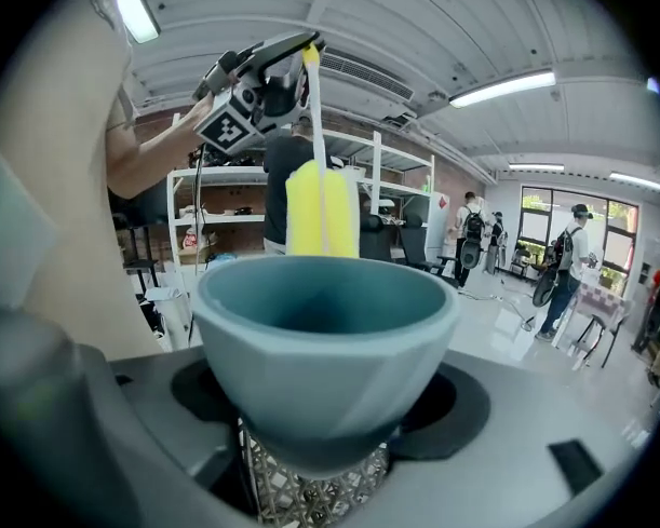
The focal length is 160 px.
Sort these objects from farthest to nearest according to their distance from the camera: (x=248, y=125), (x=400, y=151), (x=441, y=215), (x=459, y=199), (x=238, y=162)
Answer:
(x=459, y=199) > (x=441, y=215) > (x=400, y=151) > (x=238, y=162) > (x=248, y=125)

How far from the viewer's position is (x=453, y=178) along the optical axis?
3035mm

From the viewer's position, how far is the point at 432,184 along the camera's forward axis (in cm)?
192.9

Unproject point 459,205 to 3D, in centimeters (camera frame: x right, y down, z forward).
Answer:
(324.1, -144.2, 331.8)

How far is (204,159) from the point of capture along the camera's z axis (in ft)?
3.467

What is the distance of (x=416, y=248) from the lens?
1.714 metres

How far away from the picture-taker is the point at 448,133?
2.277m

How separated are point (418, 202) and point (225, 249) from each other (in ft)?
9.305

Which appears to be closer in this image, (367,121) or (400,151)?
(400,151)

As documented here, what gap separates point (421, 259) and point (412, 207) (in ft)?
3.563

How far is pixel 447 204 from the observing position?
221.7cm

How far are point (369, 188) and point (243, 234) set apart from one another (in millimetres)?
1645

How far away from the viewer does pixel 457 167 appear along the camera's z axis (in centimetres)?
302.7

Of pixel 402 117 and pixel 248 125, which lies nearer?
pixel 248 125

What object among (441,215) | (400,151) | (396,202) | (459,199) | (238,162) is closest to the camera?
(238,162)

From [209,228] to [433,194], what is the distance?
308.2 centimetres

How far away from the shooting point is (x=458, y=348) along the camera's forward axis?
1.215 m

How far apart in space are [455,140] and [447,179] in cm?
88.9

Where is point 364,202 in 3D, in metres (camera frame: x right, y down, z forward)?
(0.515, -0.914, 2.302)

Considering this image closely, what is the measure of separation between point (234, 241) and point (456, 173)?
189.09 inches

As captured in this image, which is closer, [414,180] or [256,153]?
[256,153]

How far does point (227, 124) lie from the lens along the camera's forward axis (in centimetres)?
13.3

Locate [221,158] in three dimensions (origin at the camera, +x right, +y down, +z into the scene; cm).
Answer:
(-94.7, -93.1, 111.5)
